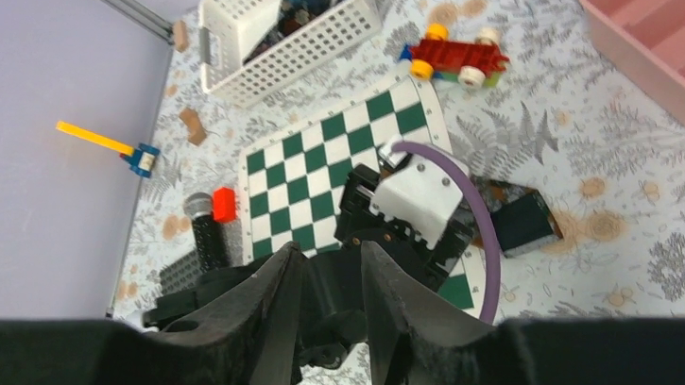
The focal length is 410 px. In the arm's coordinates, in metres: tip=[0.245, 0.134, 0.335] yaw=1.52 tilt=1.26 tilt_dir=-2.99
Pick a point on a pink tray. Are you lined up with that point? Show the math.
Pink tray: at (658, 8)
Spot straight below the gripper: (510, 305)
Gap right in the picture ≈ 0.169 m
Gap up in the picture ≈ 0.245 m
Picture right, in the arm's axes = (cos(yaw), sin(yaw)) = (cos(1.52), sin(1.52)) = (0.051, 0.999)
Picture up, in the arm's axes = (-sin(yaw), cos(yaw)) = (-0.999, 0.051)
Move = gap right × picture right + gap up × picture up = 0.169 × (0.051, 0.999) + 0.245 × (-0.999, 0.051) = (-0.236, 0.181) m
New position = tip + move = (0.245, 0.134) + (-0.236, 0.181) = (0.009, 0.315) m
Distance to move = √((-0.236)² + 0.181²) = 0.297 m
Lined up (within 0.02 m)? 0.297 ≥ 0.02, so no
